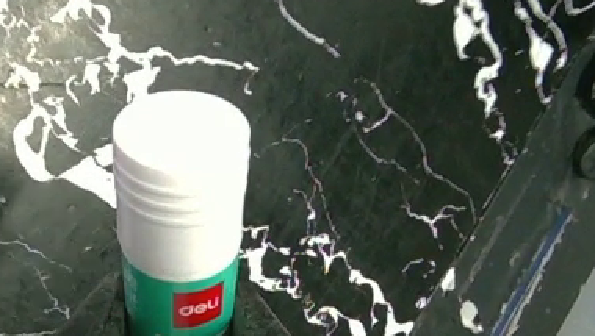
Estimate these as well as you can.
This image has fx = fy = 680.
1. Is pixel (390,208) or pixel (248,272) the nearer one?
pixel (248,272)
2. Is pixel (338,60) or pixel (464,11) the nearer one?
pixel (338,60)
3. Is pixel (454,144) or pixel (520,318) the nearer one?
pixel (454,144)
